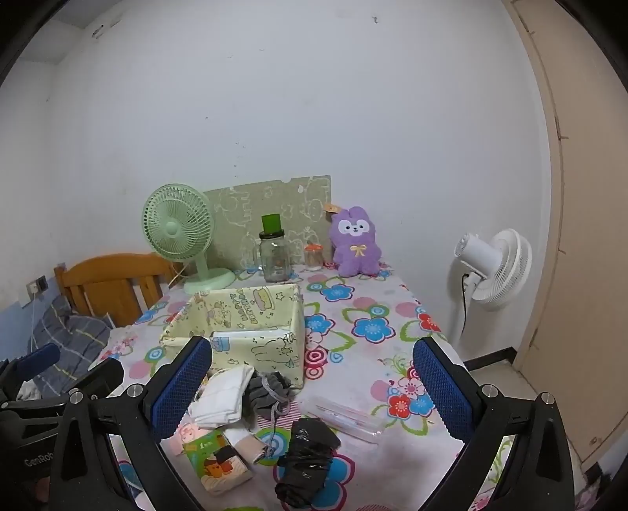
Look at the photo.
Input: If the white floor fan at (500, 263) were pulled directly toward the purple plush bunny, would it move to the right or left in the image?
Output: left
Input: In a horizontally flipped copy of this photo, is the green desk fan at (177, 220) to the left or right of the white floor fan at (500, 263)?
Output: right
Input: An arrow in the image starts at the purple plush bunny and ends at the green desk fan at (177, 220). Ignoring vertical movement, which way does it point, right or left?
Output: left
